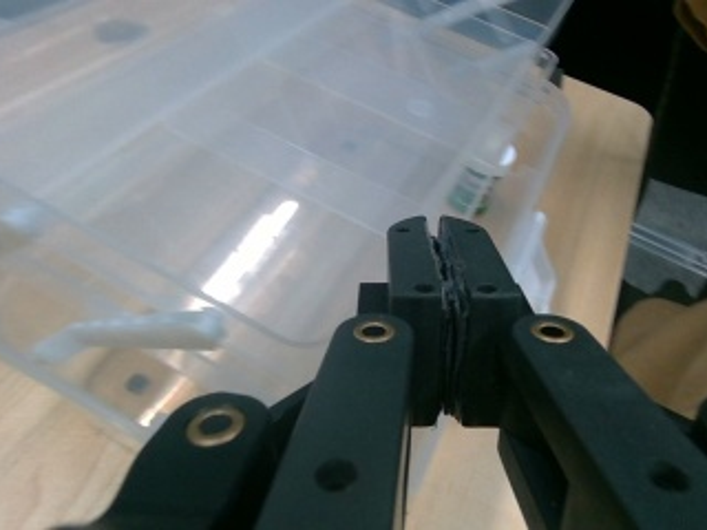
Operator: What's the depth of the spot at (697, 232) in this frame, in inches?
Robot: 53.4 inches, roughly.
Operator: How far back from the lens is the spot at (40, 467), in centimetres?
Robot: Estimated at 25.3 centimetres.
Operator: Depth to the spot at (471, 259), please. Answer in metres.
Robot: Depth: 0.097 metres.
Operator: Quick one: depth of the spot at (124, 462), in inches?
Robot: The spot at (124, 462) sits about 10.1 inches away.
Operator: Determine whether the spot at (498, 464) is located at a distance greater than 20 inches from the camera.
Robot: no
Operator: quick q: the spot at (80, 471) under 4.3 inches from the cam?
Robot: no
